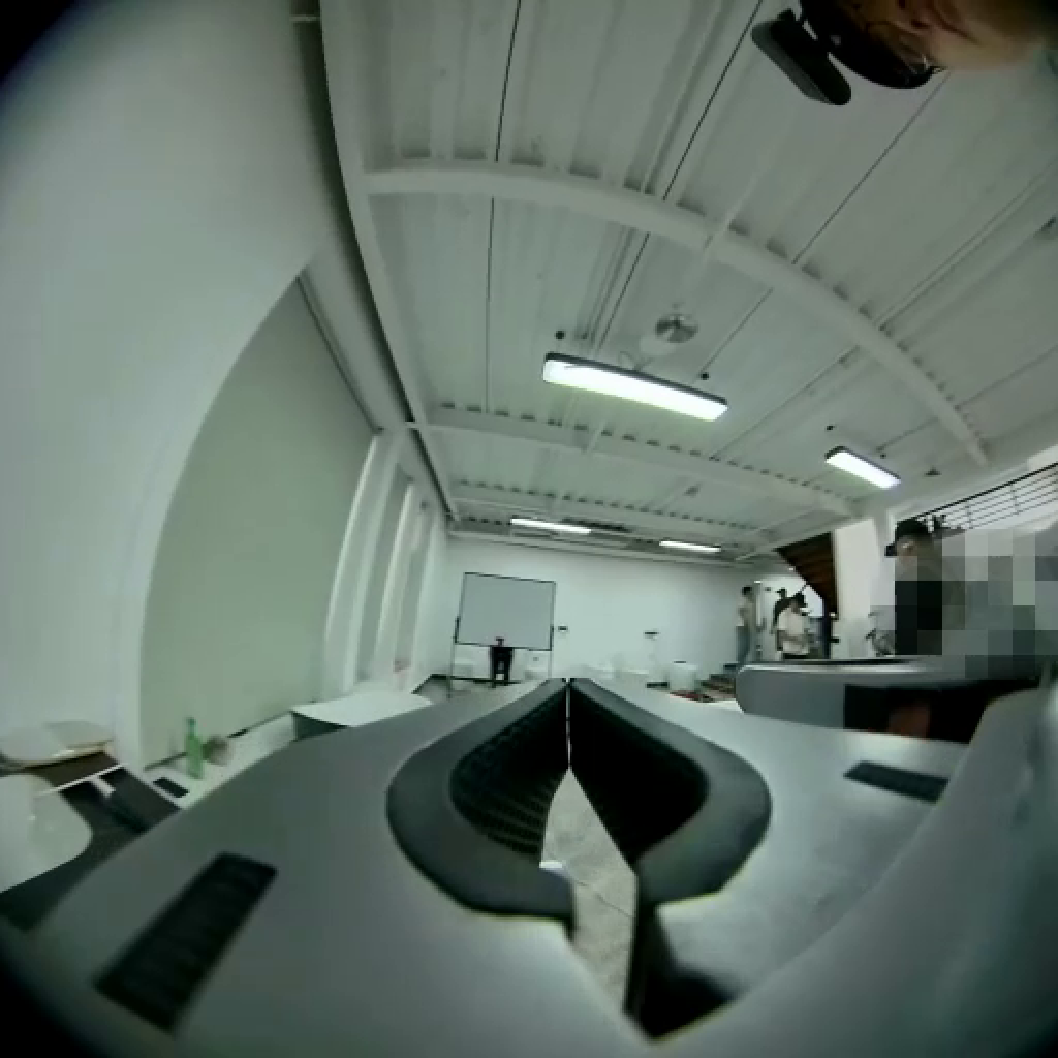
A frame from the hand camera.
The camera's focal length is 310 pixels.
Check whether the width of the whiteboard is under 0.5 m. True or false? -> False
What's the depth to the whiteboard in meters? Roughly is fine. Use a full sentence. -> Seen from the camera, the whiteboard lies at a depth of 3.8 m.
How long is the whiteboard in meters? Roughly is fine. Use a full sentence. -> The real-world length of the whiteboard comes to approximately 1.2 m.
